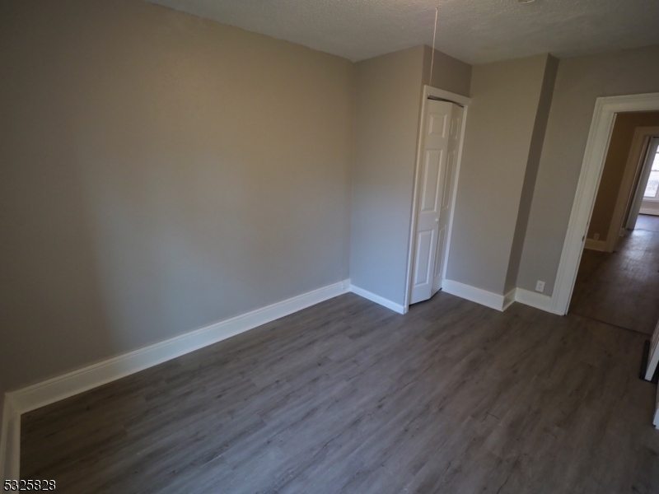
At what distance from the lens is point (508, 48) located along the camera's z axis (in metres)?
2.63

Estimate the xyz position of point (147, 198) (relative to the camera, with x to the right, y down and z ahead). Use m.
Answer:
(-1.27, -0.34, 2.19)

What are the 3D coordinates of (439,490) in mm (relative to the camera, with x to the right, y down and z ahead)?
(552, 1222, 1577)

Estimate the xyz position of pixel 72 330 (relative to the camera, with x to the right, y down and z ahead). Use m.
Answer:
(-1.69, 0.55, 2.06)

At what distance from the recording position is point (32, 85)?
1.71 meters

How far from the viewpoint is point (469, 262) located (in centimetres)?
358

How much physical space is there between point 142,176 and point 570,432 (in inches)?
125

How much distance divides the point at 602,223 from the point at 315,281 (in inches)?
212

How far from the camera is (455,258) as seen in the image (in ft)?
12.2

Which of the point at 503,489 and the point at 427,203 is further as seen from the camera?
the point at 427,203

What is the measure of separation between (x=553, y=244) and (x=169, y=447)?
3.74 meters

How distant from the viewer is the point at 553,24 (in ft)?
6.94

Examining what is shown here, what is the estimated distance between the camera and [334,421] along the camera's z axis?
198 centimetres

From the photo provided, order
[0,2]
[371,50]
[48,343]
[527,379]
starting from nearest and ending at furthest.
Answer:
[0,2], [48,343], [527,379], [371,50]

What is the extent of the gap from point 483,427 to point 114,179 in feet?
9.26

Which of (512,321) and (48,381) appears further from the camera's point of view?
(512,321)

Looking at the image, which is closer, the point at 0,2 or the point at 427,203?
the point at 0,2

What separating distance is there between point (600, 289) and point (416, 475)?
380cm

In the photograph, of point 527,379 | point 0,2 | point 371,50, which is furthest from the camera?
point 371,50

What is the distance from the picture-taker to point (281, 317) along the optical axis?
319 centimetres

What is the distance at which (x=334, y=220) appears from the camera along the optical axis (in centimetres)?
344

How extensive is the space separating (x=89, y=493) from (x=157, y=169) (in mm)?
1865

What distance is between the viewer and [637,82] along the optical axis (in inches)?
103
